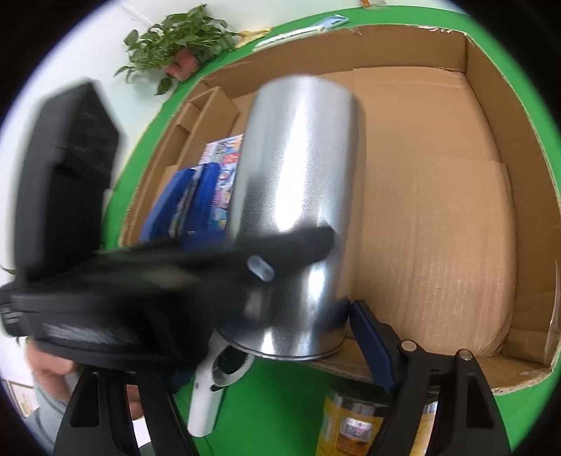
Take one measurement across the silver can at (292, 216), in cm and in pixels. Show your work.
Real size ≈ 7.0 cm
Edge pixels: (228, 209), (360, 225)
Size in the image = √((360 − 228)² + (225 − 209)²) = 133 px
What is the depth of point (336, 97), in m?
0.097
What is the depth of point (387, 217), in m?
0.160
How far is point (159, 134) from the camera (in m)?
0.531
